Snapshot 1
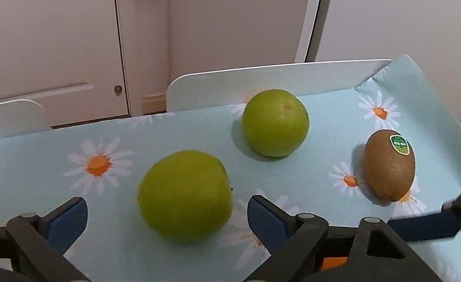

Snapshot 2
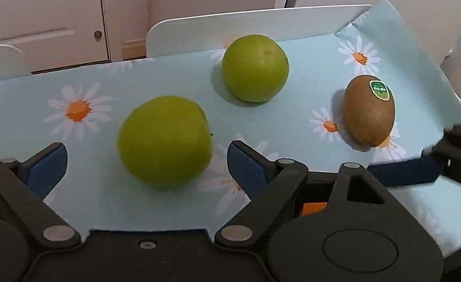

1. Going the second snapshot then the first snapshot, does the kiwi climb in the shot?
no
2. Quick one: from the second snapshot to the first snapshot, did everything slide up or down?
down
